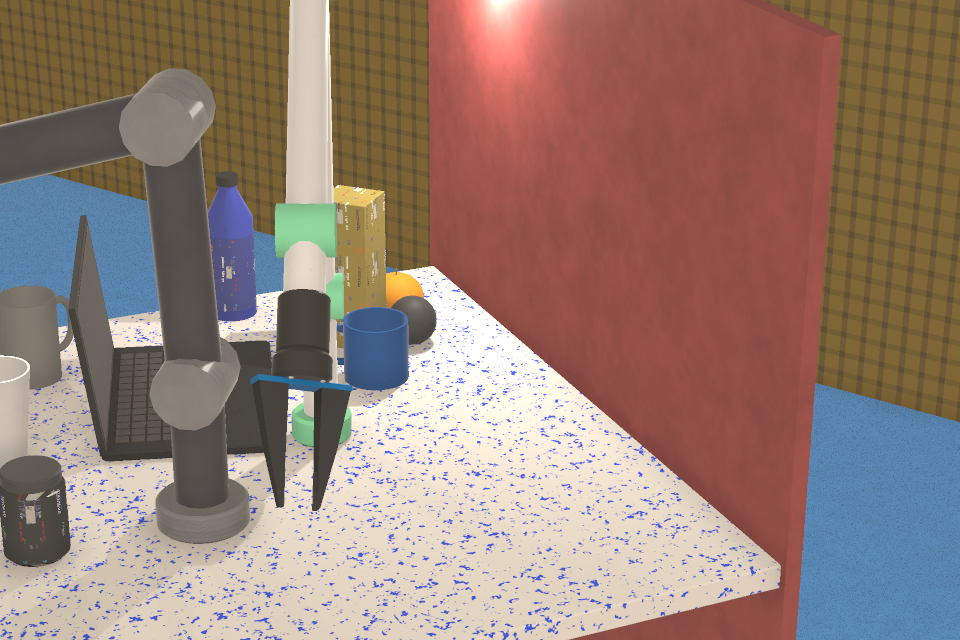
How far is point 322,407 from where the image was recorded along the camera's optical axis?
80.93 inches

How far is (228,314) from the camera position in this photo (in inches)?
112.58

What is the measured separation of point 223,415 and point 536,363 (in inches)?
23.20

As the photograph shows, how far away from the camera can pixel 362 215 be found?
2.691 metres

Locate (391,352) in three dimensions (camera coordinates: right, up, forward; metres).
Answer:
(-0.114, -0.042, 2.644)

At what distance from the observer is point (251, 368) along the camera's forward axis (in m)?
2.691

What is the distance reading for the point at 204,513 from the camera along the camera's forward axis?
228.2 centimetres

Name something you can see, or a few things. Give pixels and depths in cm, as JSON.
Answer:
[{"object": "mug", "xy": [375, 348], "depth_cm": 263.6}, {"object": "bottle", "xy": [232, 251], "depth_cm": 282.3}]

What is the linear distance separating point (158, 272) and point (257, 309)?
2.333 feet

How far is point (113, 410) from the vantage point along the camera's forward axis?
101.34 inches

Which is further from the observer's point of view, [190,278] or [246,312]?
[246,312]

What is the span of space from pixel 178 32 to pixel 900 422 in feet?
7.479

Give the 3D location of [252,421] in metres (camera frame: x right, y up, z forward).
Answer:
(-0.282, -0.126, 2.547)

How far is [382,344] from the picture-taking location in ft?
8.644

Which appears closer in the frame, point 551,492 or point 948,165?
point 551,492

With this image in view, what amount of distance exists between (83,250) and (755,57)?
0.919m

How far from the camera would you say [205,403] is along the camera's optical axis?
2.224 m

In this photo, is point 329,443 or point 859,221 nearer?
point 329,443
